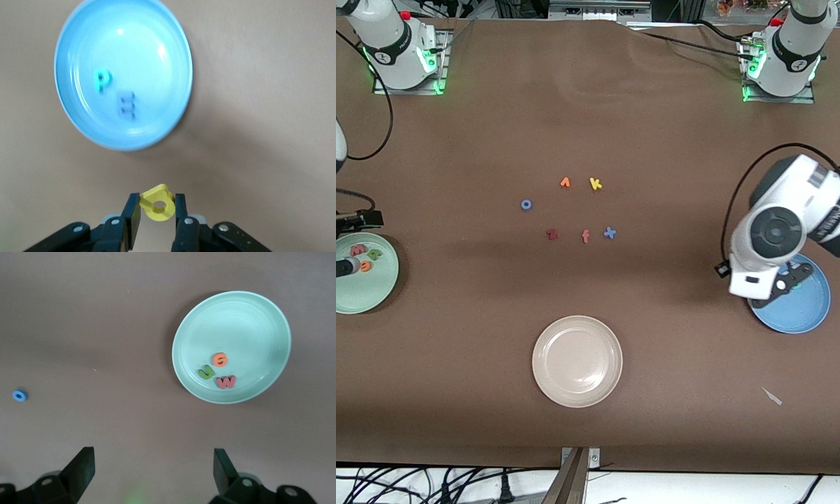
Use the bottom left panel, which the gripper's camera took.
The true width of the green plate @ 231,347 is 19.8 centimeters.
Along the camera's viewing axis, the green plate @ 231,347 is 36.0 centimeters out.
